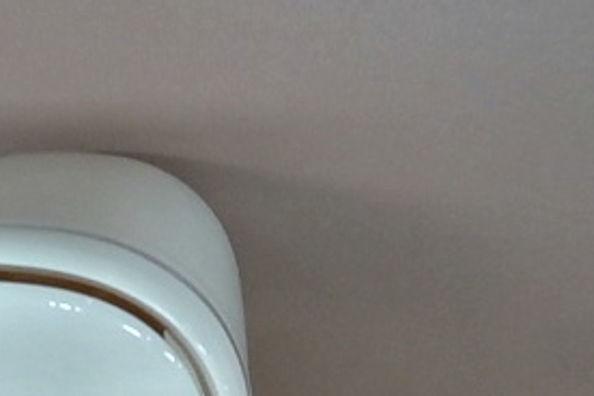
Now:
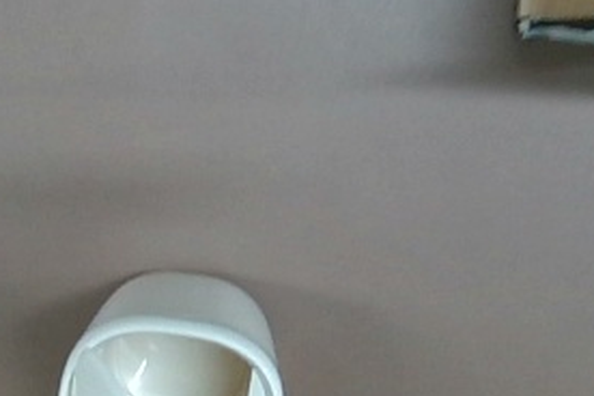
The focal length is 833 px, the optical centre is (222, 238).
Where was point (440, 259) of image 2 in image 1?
[561, 110]
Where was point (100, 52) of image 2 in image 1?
out of view
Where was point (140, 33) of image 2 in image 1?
out of view
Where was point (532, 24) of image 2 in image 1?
out of view
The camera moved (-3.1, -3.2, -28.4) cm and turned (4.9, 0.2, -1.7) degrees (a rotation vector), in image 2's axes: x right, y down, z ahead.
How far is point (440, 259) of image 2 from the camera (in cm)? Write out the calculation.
Match in image 1: (561, 110)
Lens distortion: small
Corrected for the turn = (561, 110) rotated by (-4.9, -0.2, 1.7) degrees = (557, 192)
Parallax in x = 557 - 440 = 117 px
Pixels from centre = 557 - 222 = 335 px
Depth = (focal length * move right - pixels from centre * move ahead) / parallax = (833 * (-3.1) - 335 * (-28.4)) / 117 = (-2582.3 - (-9514)) / 117 = 6931.7 / 117 = 59.2 cm
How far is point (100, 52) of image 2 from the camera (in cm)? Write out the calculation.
Match in image 1: out of view, so can't triangulate
Estimated depth ~ 56.2 cm
